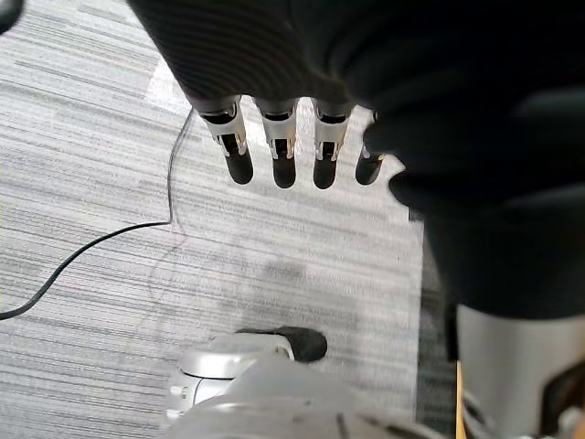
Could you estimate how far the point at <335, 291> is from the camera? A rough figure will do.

584 millimeters

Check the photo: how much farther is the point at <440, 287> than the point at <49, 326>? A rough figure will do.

171 millimeters

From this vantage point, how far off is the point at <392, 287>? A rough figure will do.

614 millimeters

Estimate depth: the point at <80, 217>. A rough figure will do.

522 millimeters

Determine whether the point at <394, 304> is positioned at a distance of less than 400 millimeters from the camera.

No

